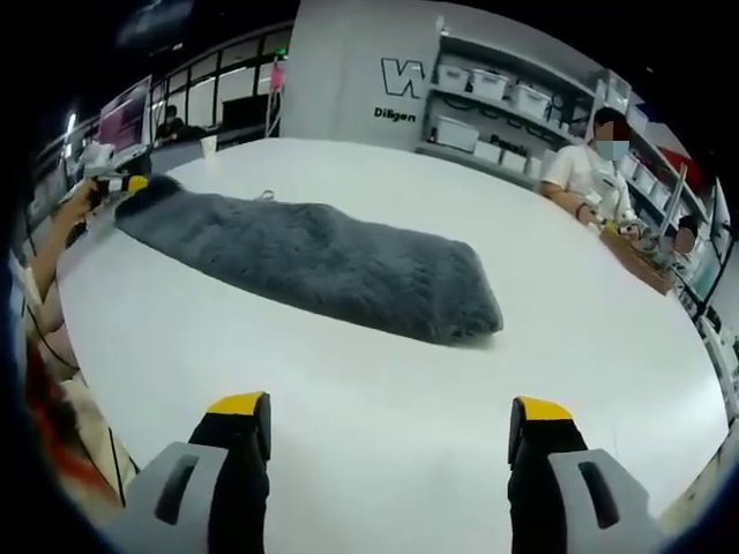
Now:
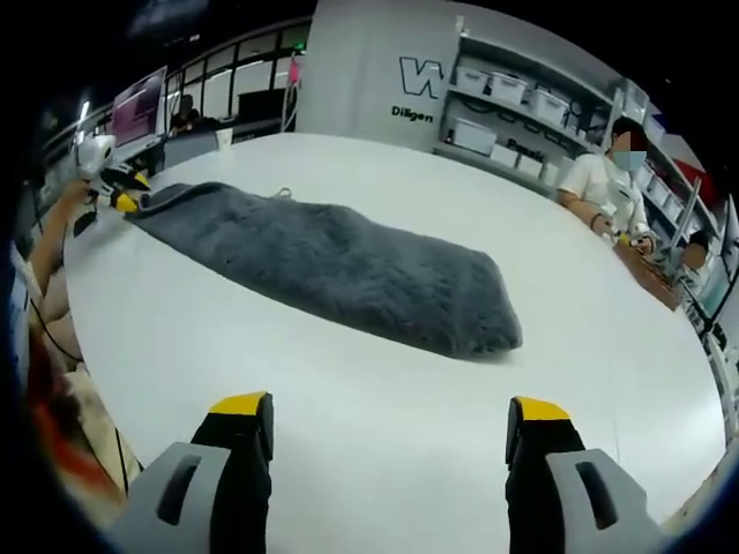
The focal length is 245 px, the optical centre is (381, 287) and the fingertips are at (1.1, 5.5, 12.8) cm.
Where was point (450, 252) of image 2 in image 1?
[429, 243]
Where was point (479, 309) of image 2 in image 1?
[459, 296]
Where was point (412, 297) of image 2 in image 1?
[391, 286]
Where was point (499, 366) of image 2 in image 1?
[481, 351]
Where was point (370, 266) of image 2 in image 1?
[346, 258]
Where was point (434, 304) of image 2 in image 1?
[413, 292]
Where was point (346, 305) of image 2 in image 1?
[326, 296]
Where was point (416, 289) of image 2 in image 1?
[395, 279]
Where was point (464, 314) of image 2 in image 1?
[444, 301]
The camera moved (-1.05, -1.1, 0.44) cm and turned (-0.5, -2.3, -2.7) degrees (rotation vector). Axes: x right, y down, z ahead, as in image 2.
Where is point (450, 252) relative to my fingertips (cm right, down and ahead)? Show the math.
Match in image 1: (429, 243)
Lens distortion: small
Corrected for the turn = (429, 243) rotated by (0.5, 2.3, 2.7) degrees = (441, 243)
Disparity in x = 441 - 450 = -9 px, too small to triangulate
Depth by eye ≈ 28.6 cm
Right of the camera ≈ 8.4 cm
Down from the camera ≈ -4.2 cm
Offset = (right, down, depth) - fingertips = (8.4, -4.2, 28.6) - (1.1, 5.5, 12.8) = (7.3, -9.7, 15.8) cm
Would closing now pinch that exact spot? no
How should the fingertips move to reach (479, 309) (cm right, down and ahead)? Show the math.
Match in image 1: (459, 296)
Lens distortion: too large to triangulate
Depth by eye ≈ 21.5 cm
Right of the camera ≈ 9.2 cm
Down from the camera ≈ 2.1 cm
Offset = (right, down, depth) - fingertips = (9.2, 2.1, 21.5) - (1.1, 5.5, 12.8) = (8.1, -3.4, 8.7) cm
Would closing now pinch that exact spot? no
